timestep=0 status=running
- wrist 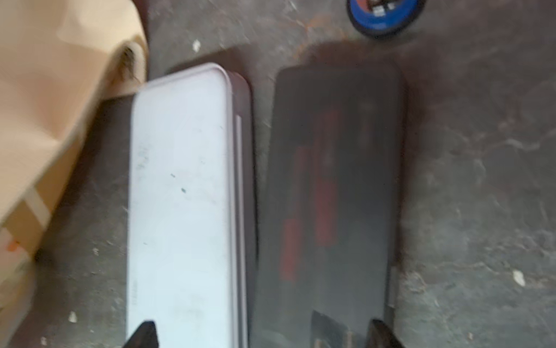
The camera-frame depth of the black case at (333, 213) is 19 centimeters.
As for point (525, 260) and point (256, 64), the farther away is point (256, 64).
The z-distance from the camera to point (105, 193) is 31 centimeters.
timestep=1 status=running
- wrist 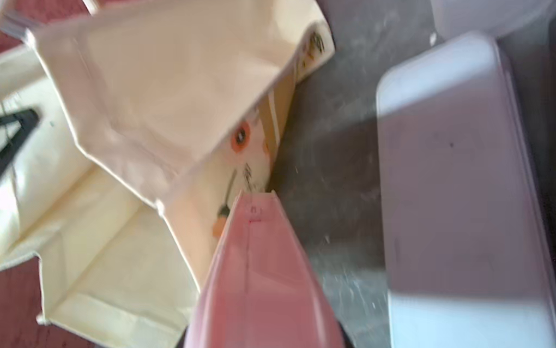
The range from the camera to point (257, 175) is 31 centimeters.
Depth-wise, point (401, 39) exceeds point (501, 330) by 13 centimeters.
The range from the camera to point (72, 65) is 20 centimeters.
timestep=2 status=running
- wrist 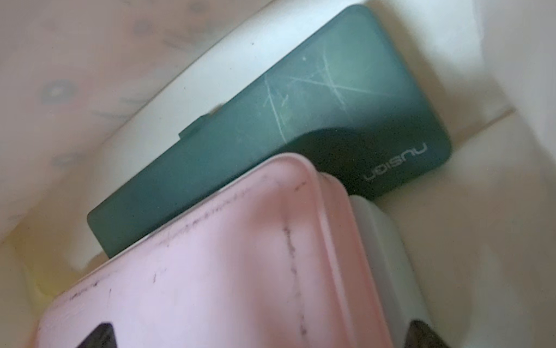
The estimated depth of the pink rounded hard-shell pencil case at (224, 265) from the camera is 13 centimeters.
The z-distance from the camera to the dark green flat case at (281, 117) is 16 centimeters.
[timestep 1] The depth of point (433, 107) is 26 centimeters.
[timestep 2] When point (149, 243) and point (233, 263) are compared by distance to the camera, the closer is point (233, 263).
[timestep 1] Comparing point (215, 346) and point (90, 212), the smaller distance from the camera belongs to point (215, 346).
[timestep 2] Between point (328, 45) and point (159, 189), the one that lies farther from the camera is point (159, 189).
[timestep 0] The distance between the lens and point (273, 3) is 24 centimeters.
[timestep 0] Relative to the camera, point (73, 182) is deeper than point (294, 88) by 13 centimeters.
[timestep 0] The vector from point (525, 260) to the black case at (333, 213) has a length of 8 centimeters.
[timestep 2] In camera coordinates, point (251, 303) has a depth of 12 centimeters.
